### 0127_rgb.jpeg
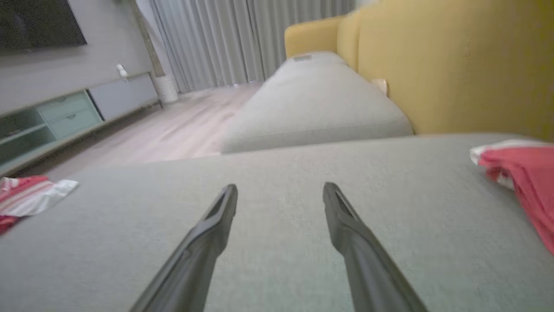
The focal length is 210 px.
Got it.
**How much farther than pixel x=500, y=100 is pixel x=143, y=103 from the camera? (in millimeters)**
Approx. 2226 mm.

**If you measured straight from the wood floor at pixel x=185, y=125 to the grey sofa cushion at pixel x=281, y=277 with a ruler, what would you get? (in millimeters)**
Approx. 2163 mm.

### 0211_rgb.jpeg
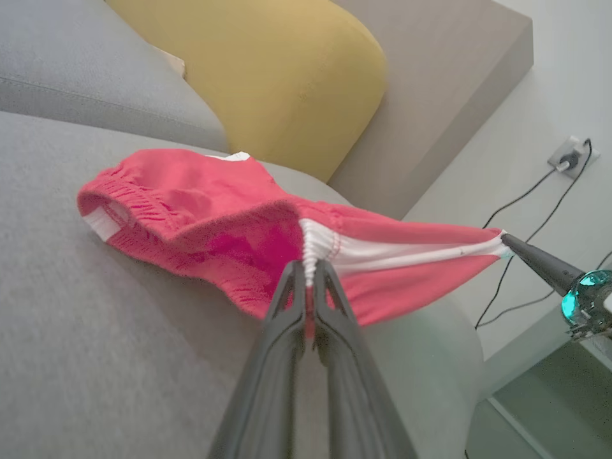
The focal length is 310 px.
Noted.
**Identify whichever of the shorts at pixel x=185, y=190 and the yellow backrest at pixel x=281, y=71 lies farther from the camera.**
The yellow backrest.

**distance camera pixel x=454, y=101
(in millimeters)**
Approx. 778 mm.

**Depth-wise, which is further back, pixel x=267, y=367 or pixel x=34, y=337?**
Pixel x=34, y=337.

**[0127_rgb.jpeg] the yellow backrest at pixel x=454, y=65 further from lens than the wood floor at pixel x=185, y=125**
No.

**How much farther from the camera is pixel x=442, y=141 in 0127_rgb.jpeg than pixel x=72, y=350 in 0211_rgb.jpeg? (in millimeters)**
208 mm.

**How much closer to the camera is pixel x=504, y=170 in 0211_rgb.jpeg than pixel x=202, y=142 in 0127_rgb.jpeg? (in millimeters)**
710 mm.

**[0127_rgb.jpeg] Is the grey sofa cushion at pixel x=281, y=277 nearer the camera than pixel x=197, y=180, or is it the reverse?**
The grey sofa cushion at pixel x=281, y=277.

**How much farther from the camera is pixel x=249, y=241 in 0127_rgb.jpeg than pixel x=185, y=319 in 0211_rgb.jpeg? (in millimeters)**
30 mm.

